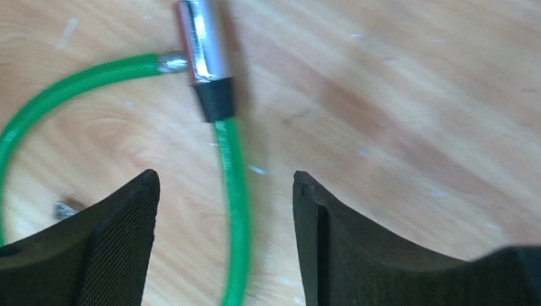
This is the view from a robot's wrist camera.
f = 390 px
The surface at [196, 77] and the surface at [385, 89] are 0.088 meters apart.
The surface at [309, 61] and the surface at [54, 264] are 0.150 meters apart.
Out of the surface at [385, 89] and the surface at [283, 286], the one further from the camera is the surface at [283, 286].
